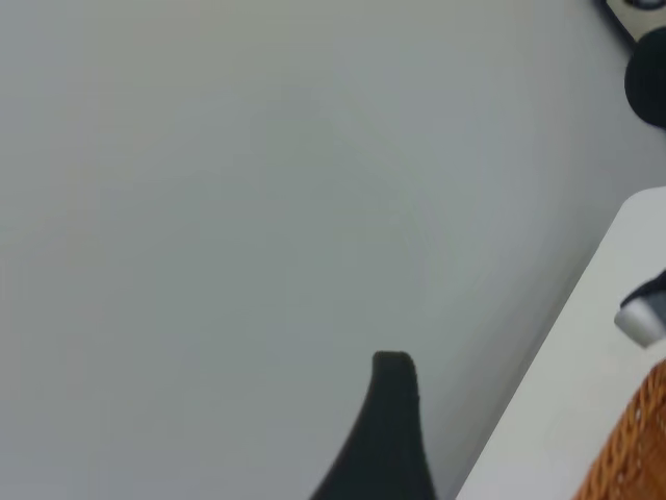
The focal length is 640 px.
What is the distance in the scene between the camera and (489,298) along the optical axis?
80.2cm

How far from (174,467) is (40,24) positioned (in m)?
0.39

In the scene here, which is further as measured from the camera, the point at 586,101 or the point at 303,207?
the point at 586,101

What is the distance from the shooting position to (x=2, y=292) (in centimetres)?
49.3

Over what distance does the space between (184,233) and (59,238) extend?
0.10 metres

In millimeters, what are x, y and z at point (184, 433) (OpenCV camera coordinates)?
(-140, 159, 577)

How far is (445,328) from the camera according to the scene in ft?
2.49

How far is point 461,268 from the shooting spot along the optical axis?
77.2 cm

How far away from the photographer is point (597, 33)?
91.6 centimetres

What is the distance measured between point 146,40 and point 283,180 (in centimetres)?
17.3

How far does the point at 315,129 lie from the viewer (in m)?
0.65

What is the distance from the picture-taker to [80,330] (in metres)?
0.52

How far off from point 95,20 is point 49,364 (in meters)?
0.28

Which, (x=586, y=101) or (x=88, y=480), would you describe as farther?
(x=586, y=101)

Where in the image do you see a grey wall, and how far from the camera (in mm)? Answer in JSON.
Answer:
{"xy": [208, 208], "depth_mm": 582}

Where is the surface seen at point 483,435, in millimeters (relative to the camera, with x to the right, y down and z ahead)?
(179, 223, 802)

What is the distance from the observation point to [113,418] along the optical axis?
21.33 inches

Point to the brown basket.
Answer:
(635,448)
